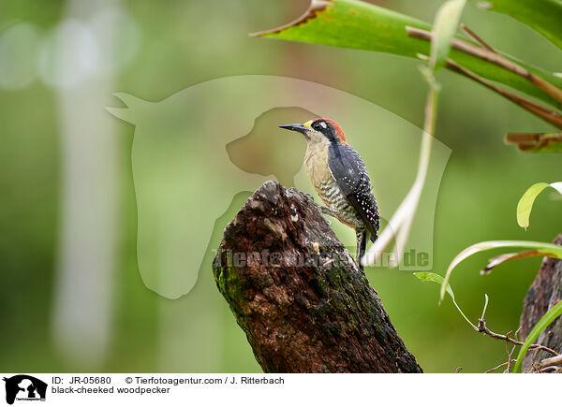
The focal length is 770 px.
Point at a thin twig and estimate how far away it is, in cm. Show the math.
Position in the image: (510, 340)
Opposite edges: (478, 327), (557, 355)
Size in the image = √((557 − 478)² + (355 − 327)²) = 84 px
True size ≈ 9.3 cm
Depth = focal length × true size / size in the image = 770 × 9.3 / 84 = 85.3 cm
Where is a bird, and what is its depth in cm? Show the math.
Position in the image: (339, 180)
Opposite edges: (311, 120), (362, 269)
Size in the image = √((362 − 311)² + (269 − 120)²) = 157 px
True size ≈ 19.7 cm
Depth = focal length × true size / size in the image = 770 × 19.7 / 157 = 96.6 cm
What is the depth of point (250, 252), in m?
0.785
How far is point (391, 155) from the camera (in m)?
1.166
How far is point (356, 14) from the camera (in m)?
0.636
